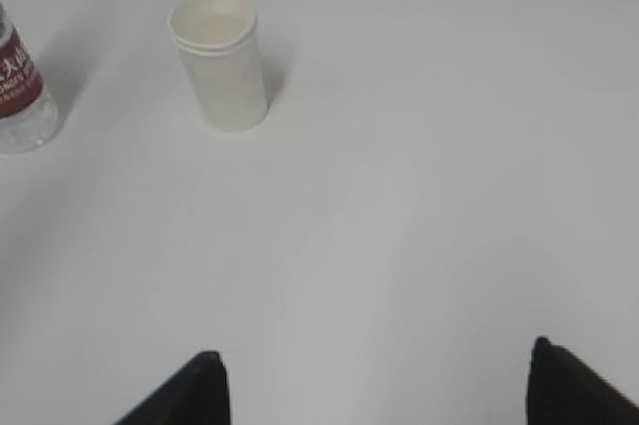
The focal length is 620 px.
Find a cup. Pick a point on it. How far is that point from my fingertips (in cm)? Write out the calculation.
Where the fingertips would meet: pixel (377, 389), depth: about 12.1 cm
Cup: pixel (219, 63), depth: about 47.0 cm
Ahead = object depth - fingertip depth = 47.0 - 12.1 = 34.9 cm
Right of the fingertips: about -12.2 cm
Down from the fingertips: about -17.3 cm
Total distance = sqrt(ahead^2 + right^2 + down^2) = sqrt(34.9^2 + (-12.2)^2 + (-17.3)^2) = 40.8 cm
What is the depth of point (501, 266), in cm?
44.6
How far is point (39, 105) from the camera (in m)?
0.498
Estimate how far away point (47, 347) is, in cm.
40.1
